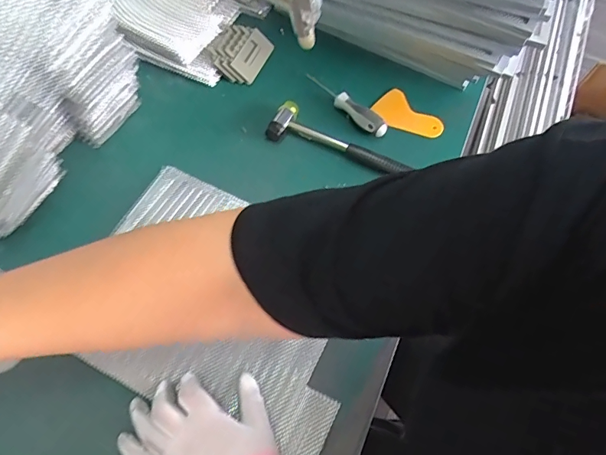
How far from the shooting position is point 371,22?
2.032 ft

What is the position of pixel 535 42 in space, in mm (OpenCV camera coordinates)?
(281, -223, 529)

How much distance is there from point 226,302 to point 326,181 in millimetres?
340

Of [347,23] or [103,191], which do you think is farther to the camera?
[347,23]

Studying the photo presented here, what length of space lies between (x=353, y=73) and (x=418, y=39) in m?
0.18

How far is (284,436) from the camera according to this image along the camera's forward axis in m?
0.44

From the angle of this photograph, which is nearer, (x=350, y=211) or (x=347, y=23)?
(x=350, y=211)

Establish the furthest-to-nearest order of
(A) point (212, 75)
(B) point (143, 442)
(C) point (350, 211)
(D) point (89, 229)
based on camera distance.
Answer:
1. (A) point (212, 75)
2. (D) point (89, 229)
3. (B) point (143, 442)
4. (C) point (350, 211)

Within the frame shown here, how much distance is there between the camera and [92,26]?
470 mm

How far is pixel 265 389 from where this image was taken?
1.510 feet

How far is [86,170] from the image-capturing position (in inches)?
23.07

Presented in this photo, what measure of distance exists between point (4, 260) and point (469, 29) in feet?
2.10

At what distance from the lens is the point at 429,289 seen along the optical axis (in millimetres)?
237

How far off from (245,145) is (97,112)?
0.624 ft

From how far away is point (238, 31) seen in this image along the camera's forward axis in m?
0.65

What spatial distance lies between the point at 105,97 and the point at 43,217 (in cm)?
17.1

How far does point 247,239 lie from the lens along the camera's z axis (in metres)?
0.26

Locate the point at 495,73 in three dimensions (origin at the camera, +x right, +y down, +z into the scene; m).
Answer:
(0.257, -0.206, 0.584)

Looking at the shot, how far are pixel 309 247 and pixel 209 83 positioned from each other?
0.48 metres

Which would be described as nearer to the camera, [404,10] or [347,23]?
[404,10]

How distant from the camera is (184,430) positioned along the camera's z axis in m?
0.41

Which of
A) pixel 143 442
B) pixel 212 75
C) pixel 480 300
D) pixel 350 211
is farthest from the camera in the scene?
pixel 212 75

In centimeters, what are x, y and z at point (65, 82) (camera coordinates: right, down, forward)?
(-25.5, -15.6, 47.0)
